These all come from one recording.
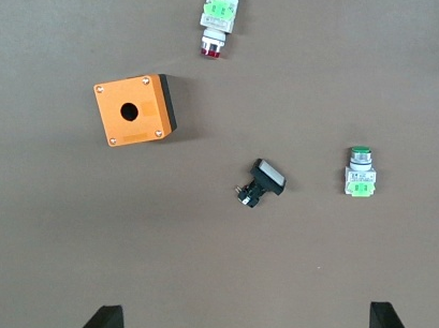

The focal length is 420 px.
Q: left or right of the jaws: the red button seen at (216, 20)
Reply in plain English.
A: In this image, the red button seen at (216, 20) sits on the gripper's left.
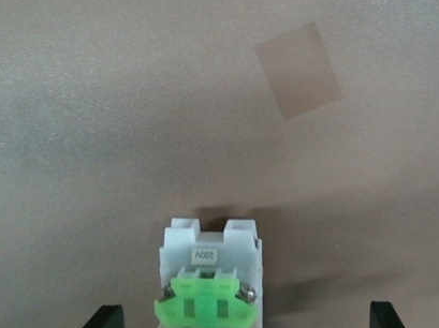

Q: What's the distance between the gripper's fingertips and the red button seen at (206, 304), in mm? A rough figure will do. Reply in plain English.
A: The distance separating the red button seen at (206, 304) from the fingertips is 24 mm.
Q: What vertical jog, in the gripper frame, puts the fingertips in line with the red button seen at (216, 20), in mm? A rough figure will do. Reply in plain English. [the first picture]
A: Aligning the fingers with the red button seen at (216, 20), as seen in the wrist camera, takes a vertical move of 195 mm up.
